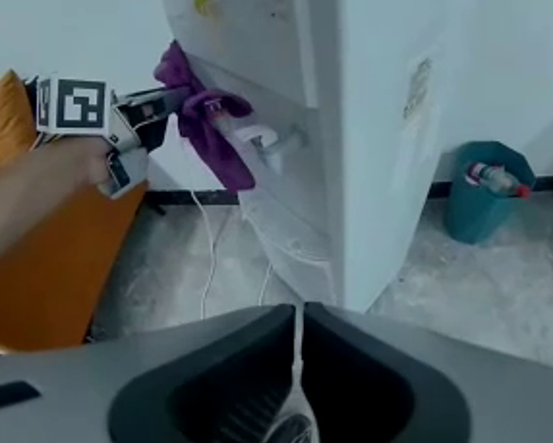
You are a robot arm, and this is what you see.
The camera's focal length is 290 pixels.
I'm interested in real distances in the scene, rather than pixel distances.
The Euclidean distance from pixel (x=82, y=6) to pixel (x=306, y=130) measures 70 cm.
Relative to the camera, pixel (x=482, y=306) sits at a depth of 76 cm.
Relative to the camera, pixel (x=82, y=6) sits at a depth of 53 cm.
Pixel (x=167, y=99) is at a depth of 35 cm.
In the real scene, pixel (x=370, y=171) and pixel (x=482, y=306) are separated by 76 cm, point to point.
